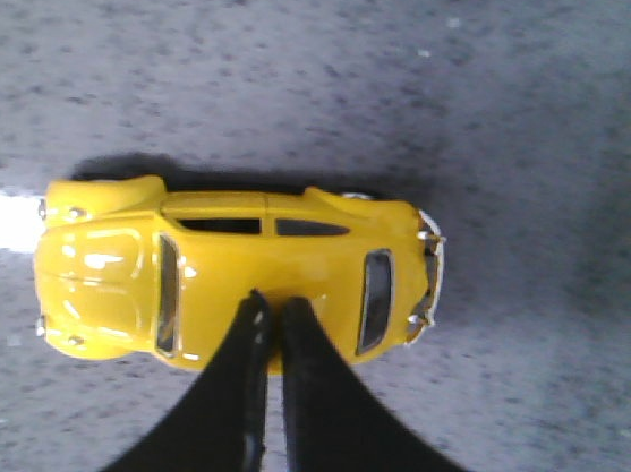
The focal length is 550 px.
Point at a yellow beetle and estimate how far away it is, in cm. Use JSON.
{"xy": [146, 268], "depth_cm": 12.6}
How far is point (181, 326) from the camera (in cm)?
12.5
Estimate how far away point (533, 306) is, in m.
0.171
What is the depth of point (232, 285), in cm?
12.2
